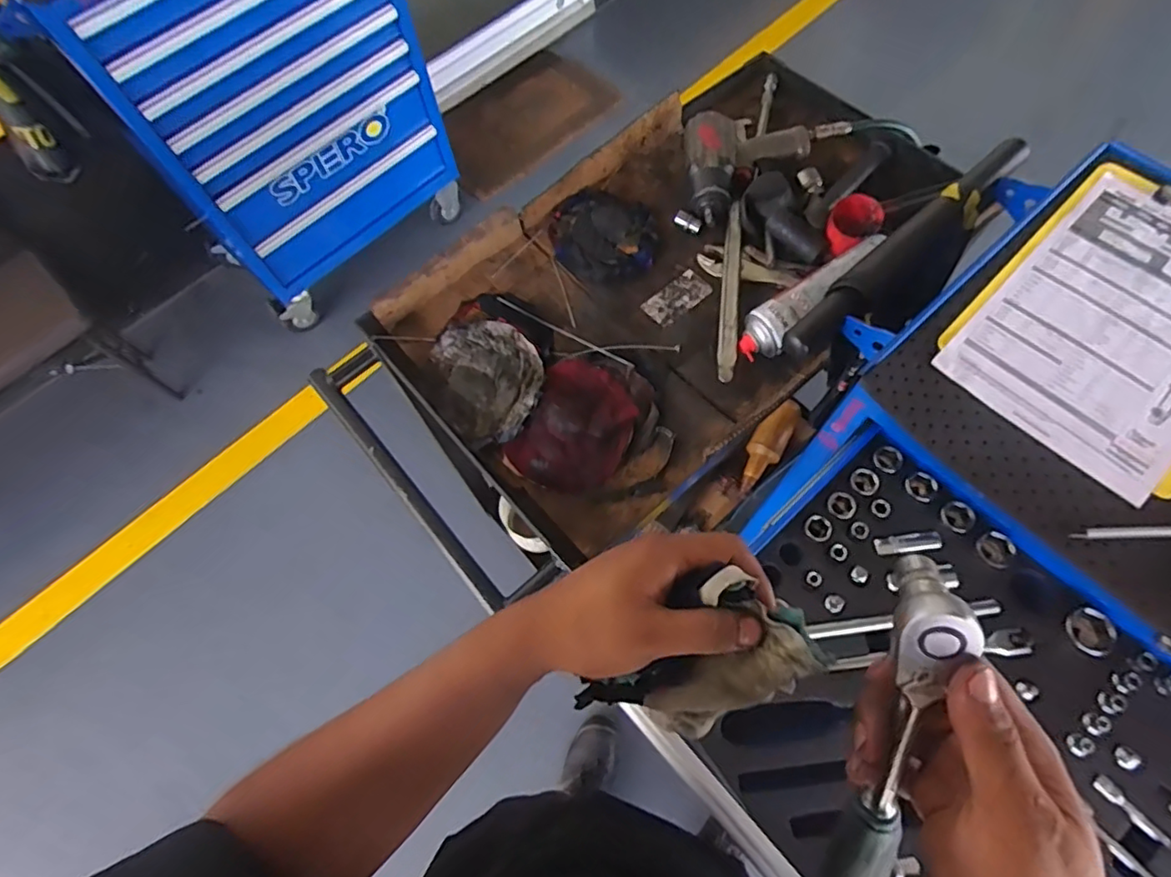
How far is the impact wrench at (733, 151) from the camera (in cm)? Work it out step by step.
Edges: (683, 148), (810, 148)
Actual size across the line of sight ~ 18.6 cm
Size in the image = 810 - 683 = 127 px
Focal length ~ 580 px
Depth = focal length * actual size / size in the image = 580 * 18.6 / 127 = 84.9 cm
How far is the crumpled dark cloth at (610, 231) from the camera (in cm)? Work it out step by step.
Edges: (548, 235), (658, 235)
Actual size across the line of sight ~ 16.2 cm
Size in the image = 658 - 548 = 110 px
Depth = focal length * actual size / size in the image = 580 * 16.2 / 110 = 85.4 cm
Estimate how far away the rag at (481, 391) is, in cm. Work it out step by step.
Edges: (482, 318), (482, 447)
Actual size across the line of sight ~ 16.9 cm
Size in the image = 447 - 318 = 129 px
Depth = focal length * actual size / size in the image = 580 * 16.9 / 129 = 76.0 cm
